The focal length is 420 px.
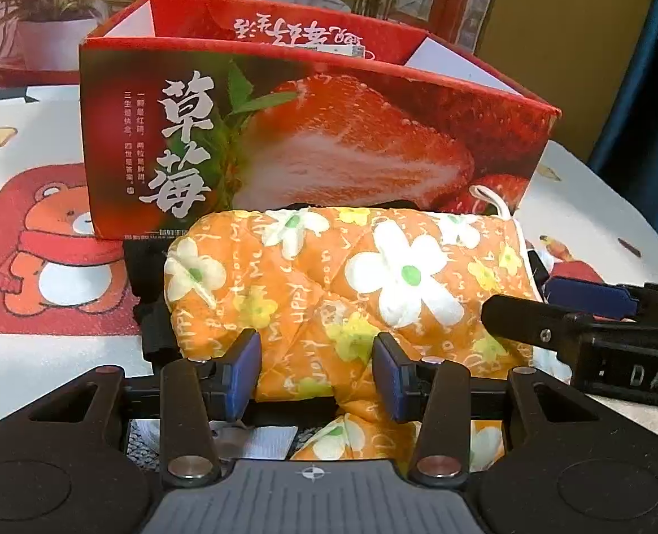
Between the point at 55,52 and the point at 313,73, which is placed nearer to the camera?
the point at 313,73

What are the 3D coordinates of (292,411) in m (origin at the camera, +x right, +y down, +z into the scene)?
(-0.015, 0.060, 0.169)

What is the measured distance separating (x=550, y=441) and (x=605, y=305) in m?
0.176

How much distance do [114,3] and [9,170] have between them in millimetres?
387

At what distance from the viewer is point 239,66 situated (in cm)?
19.4

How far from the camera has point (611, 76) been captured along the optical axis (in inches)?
23.94

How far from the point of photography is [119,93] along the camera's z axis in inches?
7.32

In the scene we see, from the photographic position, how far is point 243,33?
37.3cm

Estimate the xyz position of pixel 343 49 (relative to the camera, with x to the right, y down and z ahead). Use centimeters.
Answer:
(1.7, -23.0, 40.9)

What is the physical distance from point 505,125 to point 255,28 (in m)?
0.269

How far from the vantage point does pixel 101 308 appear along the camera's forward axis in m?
0.209

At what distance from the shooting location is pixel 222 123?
21.3 centimetres

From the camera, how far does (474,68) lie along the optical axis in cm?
34.2

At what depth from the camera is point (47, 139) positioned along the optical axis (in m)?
0.326

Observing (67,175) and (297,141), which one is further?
(67,175)

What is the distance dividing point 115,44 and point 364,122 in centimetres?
14.3

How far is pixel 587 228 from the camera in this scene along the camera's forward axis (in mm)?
419

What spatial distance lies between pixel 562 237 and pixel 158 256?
37.6 centimetres

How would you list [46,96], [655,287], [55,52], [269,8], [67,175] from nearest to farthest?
1. [655,287]
2. [67,175]
3. [269,8]
4. [46,96]
5. [55,52]

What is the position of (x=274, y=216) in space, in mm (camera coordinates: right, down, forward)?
(-24, -22, 185)

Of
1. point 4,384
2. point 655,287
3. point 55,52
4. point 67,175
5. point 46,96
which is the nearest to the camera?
point 4,384

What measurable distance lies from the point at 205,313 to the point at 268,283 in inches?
1.09
